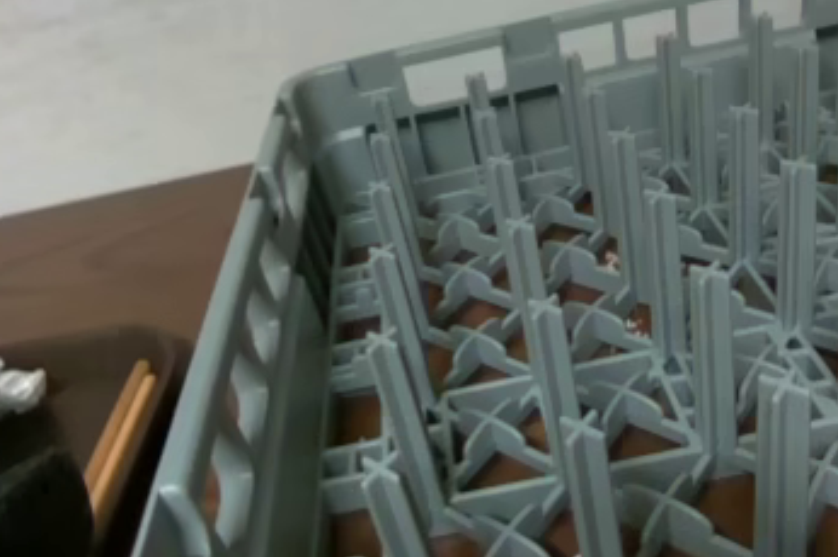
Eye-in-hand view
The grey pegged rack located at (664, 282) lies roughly 224 mm from the fingertips.
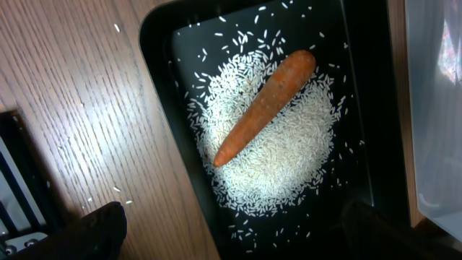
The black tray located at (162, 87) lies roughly 131 mm from the fingertips.
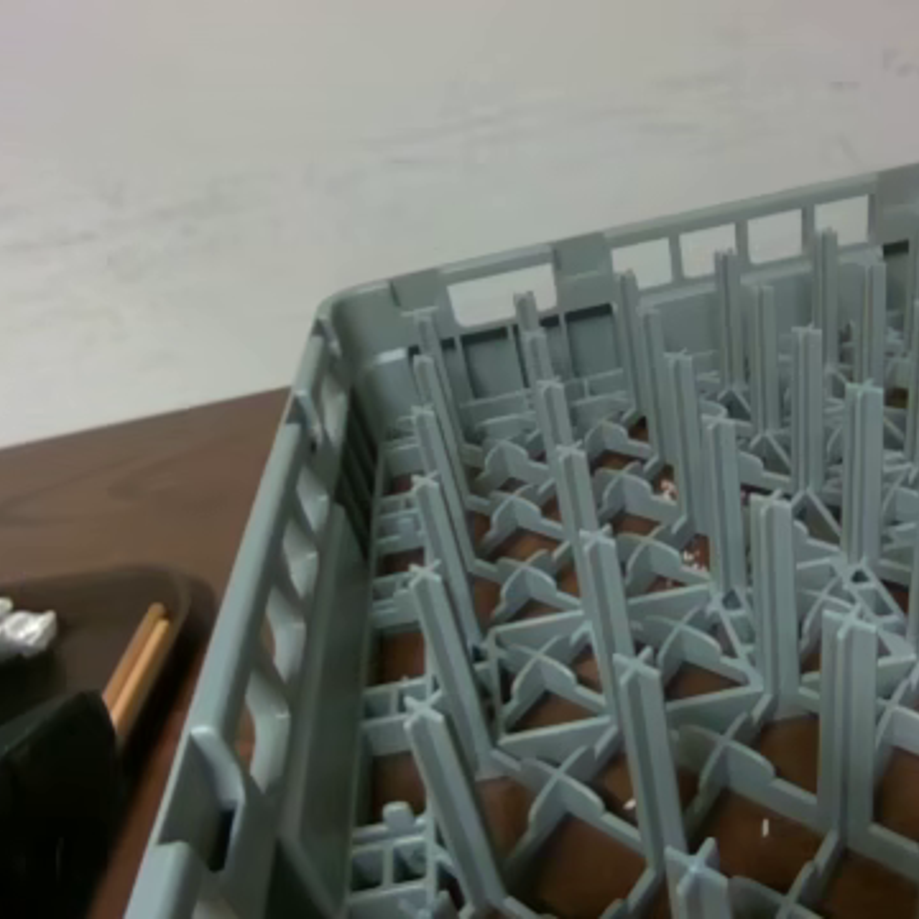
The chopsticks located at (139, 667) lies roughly 315 mm from the fingertips.
